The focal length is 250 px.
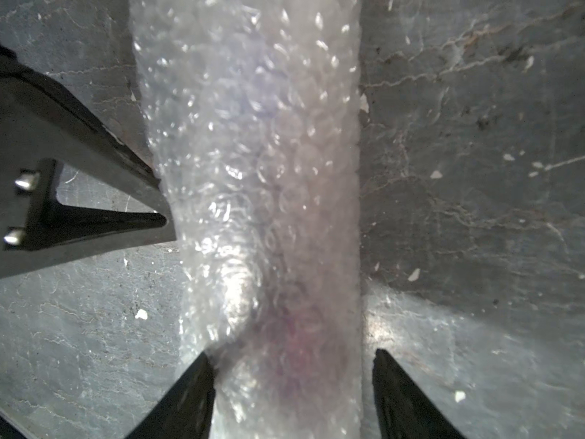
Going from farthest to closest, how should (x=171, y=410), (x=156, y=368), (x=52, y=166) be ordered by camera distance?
1. (x=156, y=368)
2. (x=52, y=166)
3. (x=171, y=410)

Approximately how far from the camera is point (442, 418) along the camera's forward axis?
0.063 meters

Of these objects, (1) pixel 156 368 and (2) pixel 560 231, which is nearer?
(2) pixel 560 231

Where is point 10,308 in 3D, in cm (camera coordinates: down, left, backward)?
(8.2, 27.7, -25.1)

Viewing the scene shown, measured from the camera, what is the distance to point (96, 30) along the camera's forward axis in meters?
0.158

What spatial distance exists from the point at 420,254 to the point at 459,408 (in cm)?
7.8

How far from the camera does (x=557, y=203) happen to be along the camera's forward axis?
0.315ft

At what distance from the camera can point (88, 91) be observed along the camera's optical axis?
168mm

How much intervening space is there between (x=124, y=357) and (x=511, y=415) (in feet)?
0.849

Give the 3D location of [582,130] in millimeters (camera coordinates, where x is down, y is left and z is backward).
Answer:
(-32, -111, -90)

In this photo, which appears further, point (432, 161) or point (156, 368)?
point (156, 368)

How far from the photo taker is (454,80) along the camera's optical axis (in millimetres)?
101

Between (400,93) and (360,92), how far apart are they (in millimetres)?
17

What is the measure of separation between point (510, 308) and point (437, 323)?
0.102 ft

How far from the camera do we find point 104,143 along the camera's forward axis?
97 millimetres

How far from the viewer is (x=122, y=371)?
0.686ft

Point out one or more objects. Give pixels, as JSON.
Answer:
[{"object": "bubble wrap", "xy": [257, 170]}]

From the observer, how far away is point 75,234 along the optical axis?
103 millimetres
